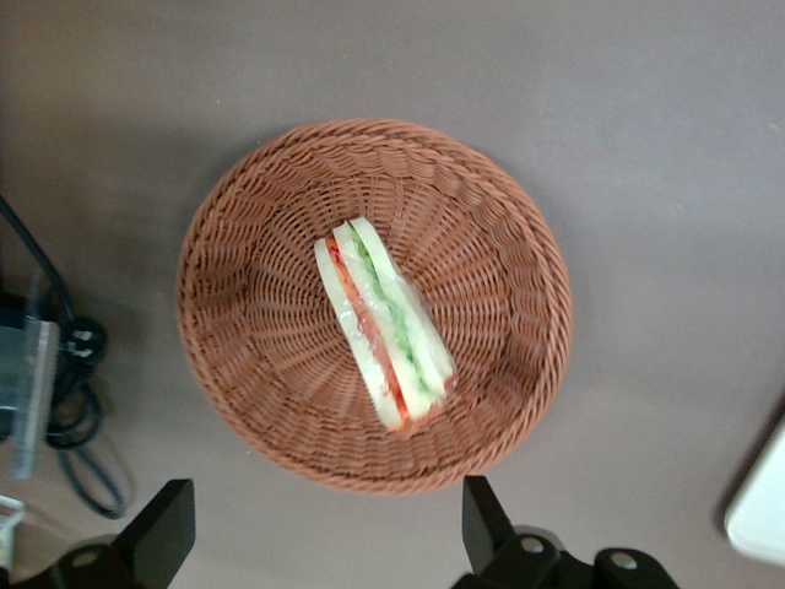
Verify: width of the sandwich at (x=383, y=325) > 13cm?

no

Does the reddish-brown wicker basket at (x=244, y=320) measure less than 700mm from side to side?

yes

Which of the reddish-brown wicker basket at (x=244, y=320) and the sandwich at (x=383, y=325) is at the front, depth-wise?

the sandwich

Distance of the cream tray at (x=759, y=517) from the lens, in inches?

about 16.6in

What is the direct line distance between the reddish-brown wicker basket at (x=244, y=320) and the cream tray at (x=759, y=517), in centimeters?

about 48.4cm

